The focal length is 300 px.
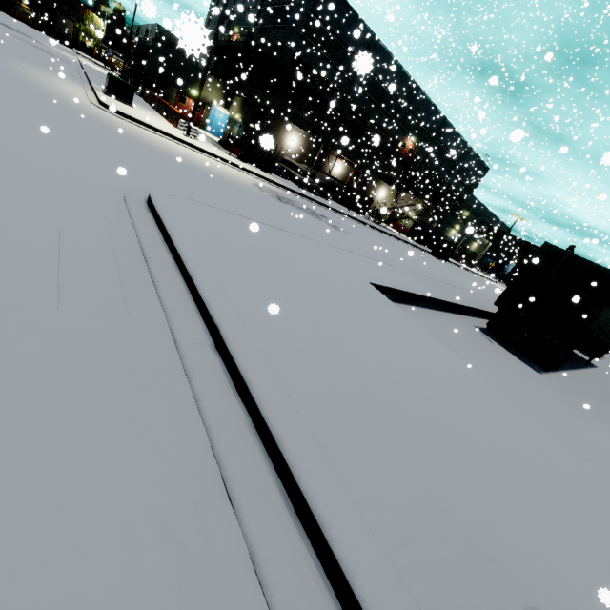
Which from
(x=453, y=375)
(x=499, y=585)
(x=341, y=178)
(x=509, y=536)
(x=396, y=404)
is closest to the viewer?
(x=499, y=585)

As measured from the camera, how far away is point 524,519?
119 inches

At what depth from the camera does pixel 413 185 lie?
44.4m

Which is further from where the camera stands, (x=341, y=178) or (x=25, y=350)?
(x=341, y=178)

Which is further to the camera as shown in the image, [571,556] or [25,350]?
[571,556]

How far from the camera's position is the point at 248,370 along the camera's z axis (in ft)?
9.70

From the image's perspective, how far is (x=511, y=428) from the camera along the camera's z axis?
4699 mm

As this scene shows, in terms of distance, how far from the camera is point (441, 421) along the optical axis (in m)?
3.88

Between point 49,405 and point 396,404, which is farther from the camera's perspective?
point 396,404

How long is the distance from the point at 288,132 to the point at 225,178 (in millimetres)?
20583

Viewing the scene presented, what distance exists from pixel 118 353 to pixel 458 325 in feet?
37.8

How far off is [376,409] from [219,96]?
3892cm

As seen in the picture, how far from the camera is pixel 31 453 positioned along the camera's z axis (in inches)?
73.1

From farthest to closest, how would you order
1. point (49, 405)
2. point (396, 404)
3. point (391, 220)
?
point (391, 220) > point (396, 404) > point (49, 405)

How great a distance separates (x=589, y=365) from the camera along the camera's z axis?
19391 mm

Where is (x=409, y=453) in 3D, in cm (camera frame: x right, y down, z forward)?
(105, 149, 306)

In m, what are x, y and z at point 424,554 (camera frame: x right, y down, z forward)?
(0.86, 1.80, 2.20)

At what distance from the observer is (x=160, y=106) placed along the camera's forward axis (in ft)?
77.1

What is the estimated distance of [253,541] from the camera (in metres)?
1.94

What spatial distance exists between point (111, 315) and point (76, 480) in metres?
1.73

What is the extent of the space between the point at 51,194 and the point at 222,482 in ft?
17.1

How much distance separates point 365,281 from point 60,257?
6.62 meters

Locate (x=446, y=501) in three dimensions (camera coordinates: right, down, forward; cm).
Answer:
(128, 177, 275)
